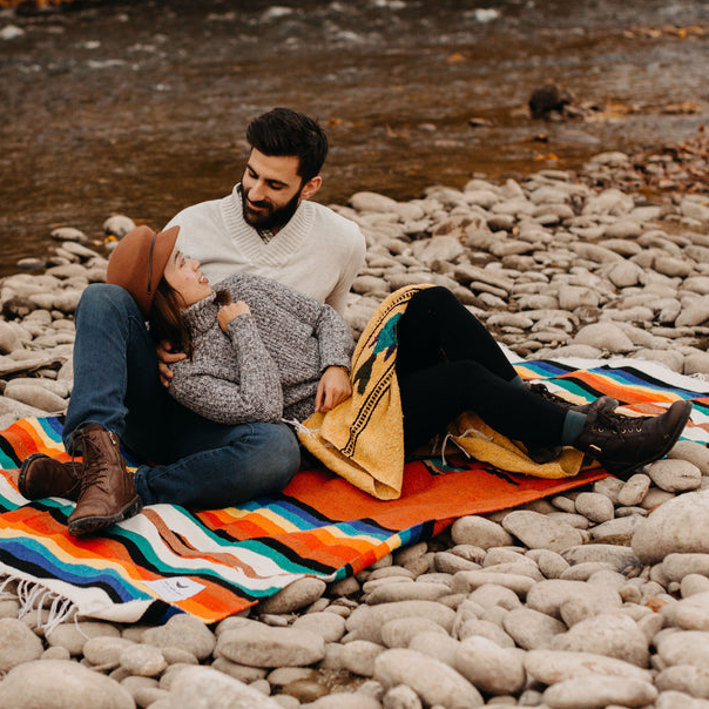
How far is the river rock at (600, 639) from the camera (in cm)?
202.3
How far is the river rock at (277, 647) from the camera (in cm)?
220.7
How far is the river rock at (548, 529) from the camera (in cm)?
272.9
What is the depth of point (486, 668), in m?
1.975
